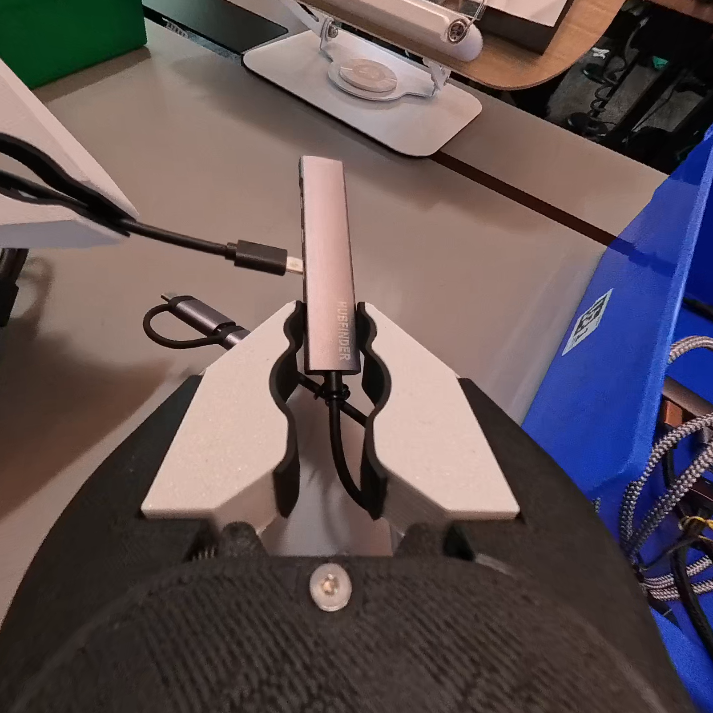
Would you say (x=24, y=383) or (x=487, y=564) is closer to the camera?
(x=487, y=564)

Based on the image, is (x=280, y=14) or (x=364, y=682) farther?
(x=280, y=14)

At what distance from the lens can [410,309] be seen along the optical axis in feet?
0.777

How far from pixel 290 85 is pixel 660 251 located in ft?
1.105

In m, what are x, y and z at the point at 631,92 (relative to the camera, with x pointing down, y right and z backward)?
(-1.657, 1.711, -2.286)

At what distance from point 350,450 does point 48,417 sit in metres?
0.143

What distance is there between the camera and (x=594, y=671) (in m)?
0.047

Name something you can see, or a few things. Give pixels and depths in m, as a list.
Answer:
- wooden board (597, 25): 0.210 m
- grey hub (326, 261): 0.147 m
- table (435, 279): 0.254 m

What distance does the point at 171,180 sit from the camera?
24.6cm

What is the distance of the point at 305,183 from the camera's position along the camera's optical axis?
0.156m

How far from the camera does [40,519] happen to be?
0.461ft

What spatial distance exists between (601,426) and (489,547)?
0.267 ft

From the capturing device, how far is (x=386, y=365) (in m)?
0.099

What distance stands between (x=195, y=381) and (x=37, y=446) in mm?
124

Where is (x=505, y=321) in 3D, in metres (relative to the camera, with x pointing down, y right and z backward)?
(-0.024, 0.099, -0.250)

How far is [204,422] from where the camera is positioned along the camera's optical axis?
7.8 centimetres

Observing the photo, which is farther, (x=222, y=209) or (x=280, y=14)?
(x=280, y=14)

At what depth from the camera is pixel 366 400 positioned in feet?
0.653
